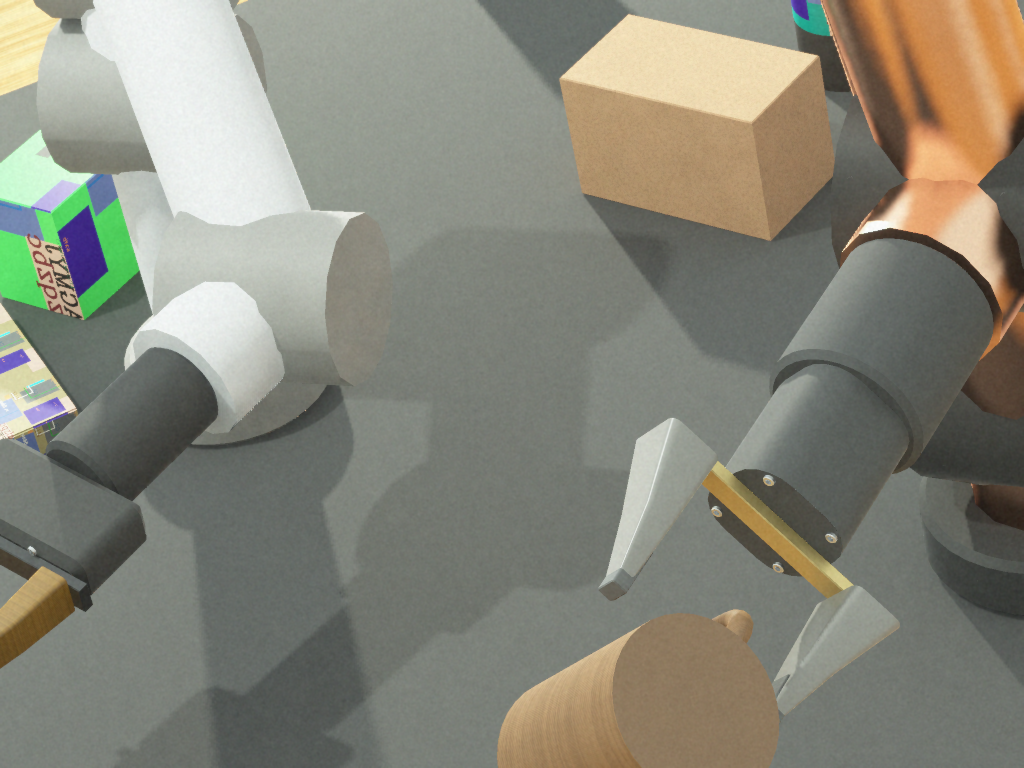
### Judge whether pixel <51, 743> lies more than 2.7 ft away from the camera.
Yes

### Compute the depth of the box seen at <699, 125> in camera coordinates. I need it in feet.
6.6 ft

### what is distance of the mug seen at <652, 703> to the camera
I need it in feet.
4.3 ft

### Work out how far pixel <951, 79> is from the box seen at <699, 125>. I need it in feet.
1.8 ft

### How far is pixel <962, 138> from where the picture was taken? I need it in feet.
4.8 ft

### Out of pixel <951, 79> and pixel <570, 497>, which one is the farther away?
Pixel <570, 497>

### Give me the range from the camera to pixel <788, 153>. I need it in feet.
6.6 ft

